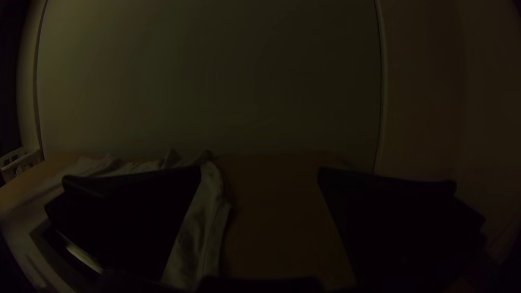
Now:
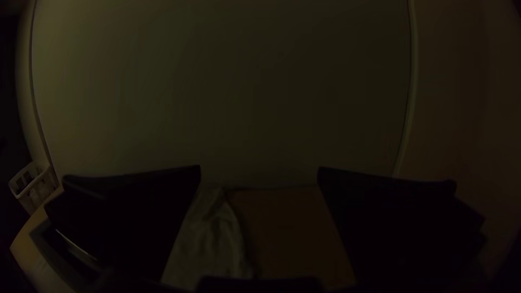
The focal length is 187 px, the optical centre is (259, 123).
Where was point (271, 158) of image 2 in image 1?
[253, 125]
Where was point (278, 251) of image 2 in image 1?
[258, 194]
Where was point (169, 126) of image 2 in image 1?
[163, 92]
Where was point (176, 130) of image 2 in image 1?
[169, 96]
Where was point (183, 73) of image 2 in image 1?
[182, 46]
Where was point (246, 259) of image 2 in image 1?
[224, 198]
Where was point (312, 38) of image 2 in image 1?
[288, 22]
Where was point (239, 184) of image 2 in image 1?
[223, 153]
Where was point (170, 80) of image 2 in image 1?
[170, 51]
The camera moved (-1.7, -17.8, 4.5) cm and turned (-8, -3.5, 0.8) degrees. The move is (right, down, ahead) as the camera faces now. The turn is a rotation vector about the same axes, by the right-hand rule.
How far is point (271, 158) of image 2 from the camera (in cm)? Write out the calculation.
Match in image 1: (253, 125)
Lens distortion: small
With the camera's turn undone = (253, 125) rotated by (8, 3.5, -0.8) degrees = (264, 99)
Shift in y = 99 − 158 = -59 px
Pixels from centre = 99 − 123 = -24 px
Depth = (focal length × move down − pixels from centre × move ahead) ÷ shift = (187 × (-17.8) − (-24) × 4.5) ÷ (-59) = (-3328.6 − (-108)) ÷ (-59) = -3220.6 ÷ (-59) = 54.6 cm
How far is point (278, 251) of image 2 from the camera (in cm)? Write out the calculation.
Match in image 1: (258, 194)
Lens distortion: too large to triangulate
Depth ≈ 32.2 cm
